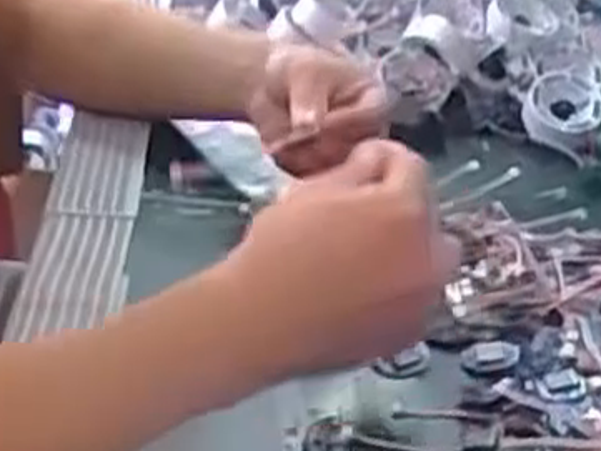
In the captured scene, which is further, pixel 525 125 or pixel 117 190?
pixel 525 125

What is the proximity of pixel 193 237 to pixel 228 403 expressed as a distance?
0.213 metres

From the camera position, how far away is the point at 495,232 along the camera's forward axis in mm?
718

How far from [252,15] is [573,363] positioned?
1.638 ft

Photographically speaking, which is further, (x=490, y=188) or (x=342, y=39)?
(x=342, y=39)

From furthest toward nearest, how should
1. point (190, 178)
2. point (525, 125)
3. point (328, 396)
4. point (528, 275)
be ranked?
point (525, 125), point (190, 178), point (528, 275), point (328, 396)

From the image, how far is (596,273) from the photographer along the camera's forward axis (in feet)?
2.239

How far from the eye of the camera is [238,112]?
817 millimetres

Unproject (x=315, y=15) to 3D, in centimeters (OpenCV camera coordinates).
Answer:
(1.1, -15.9, 92.3)

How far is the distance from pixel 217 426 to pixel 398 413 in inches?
4.28

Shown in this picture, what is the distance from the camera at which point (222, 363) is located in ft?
1.700

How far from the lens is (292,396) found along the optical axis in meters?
0.585

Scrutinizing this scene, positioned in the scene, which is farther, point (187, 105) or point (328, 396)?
point (187, 105)

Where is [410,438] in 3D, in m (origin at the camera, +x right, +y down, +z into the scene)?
(0.052, 0.102, 0.584)

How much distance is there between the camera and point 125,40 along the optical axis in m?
0.835

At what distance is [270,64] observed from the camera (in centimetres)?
74.8

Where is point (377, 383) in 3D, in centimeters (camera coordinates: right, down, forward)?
(3.9, 8.1, 62.8)

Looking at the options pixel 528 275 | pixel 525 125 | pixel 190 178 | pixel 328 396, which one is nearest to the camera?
pixel 328 396

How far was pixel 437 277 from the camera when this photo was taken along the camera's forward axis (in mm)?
508

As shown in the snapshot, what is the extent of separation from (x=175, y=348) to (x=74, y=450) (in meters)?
0.068

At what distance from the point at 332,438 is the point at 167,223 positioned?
0.222m

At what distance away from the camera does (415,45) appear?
0.891 meters

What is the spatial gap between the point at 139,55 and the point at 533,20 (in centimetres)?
31.2
